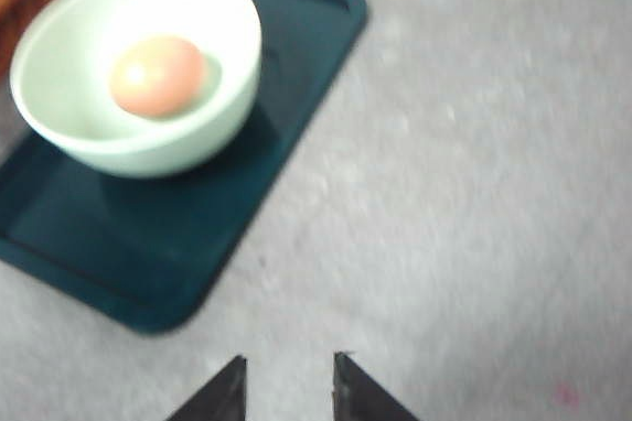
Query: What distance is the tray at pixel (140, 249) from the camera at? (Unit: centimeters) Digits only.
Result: 27.8
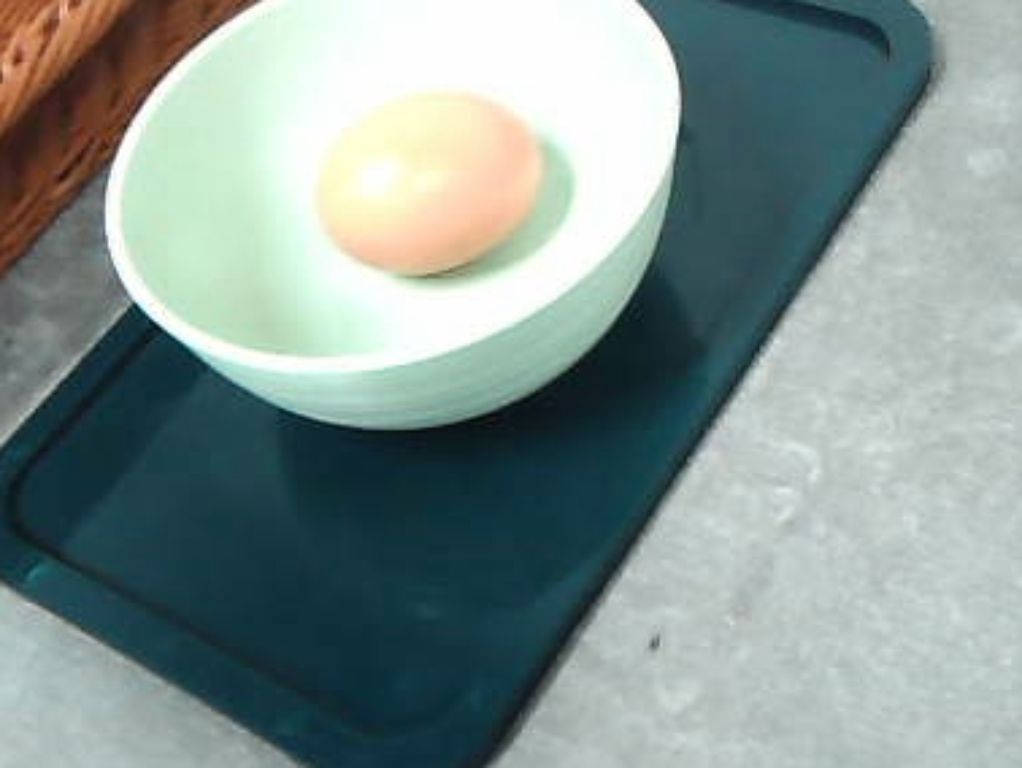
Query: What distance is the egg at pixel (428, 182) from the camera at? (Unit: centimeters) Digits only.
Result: 29.6
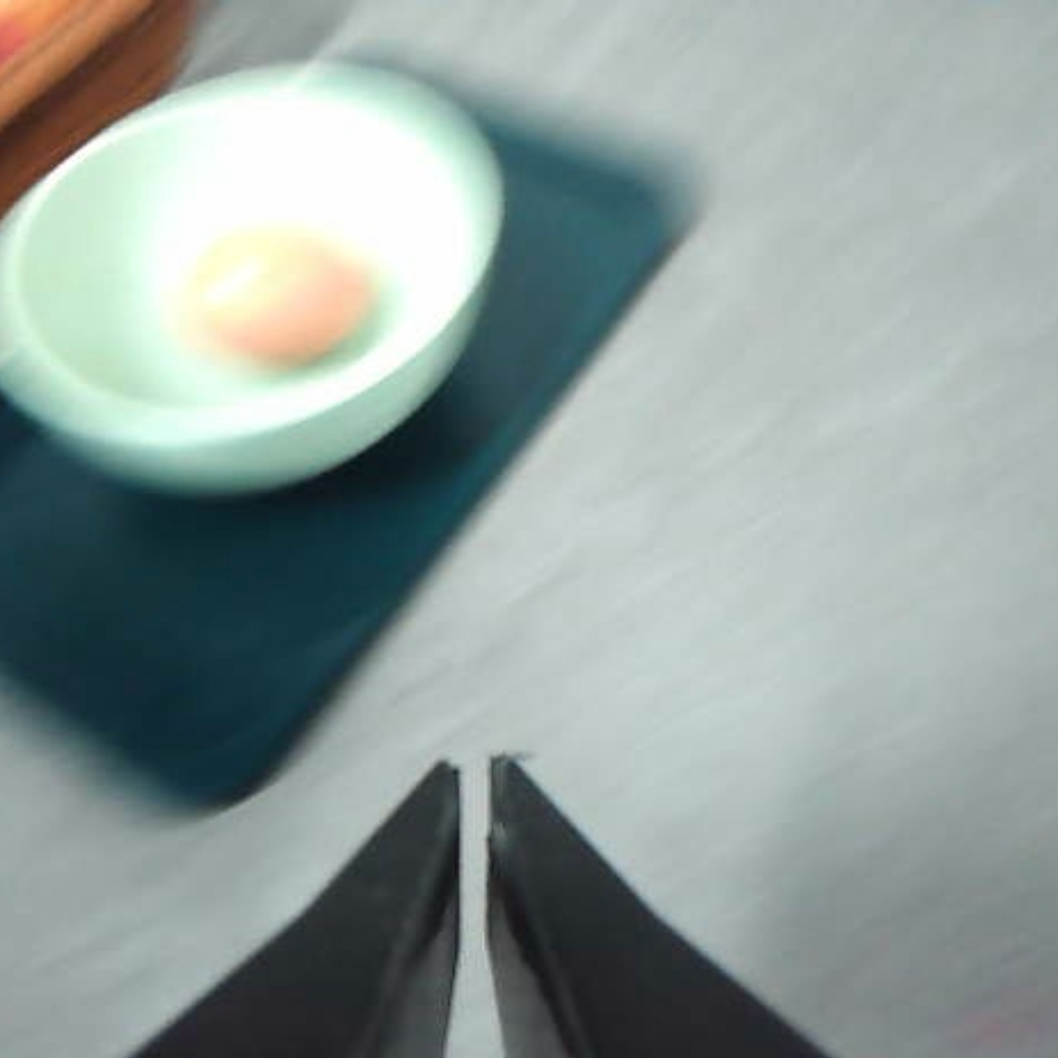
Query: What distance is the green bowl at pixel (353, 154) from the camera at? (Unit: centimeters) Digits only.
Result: 31.9
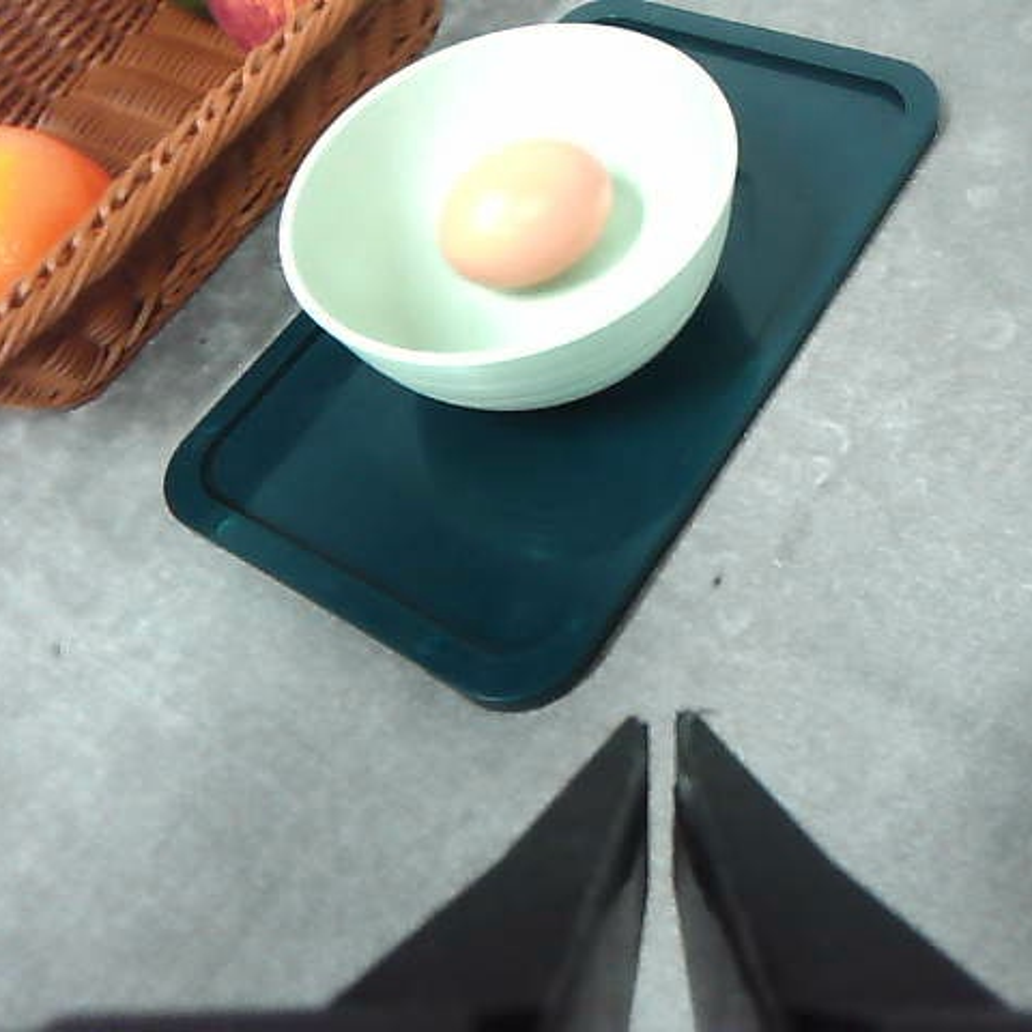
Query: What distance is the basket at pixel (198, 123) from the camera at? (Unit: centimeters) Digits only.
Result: 31.3
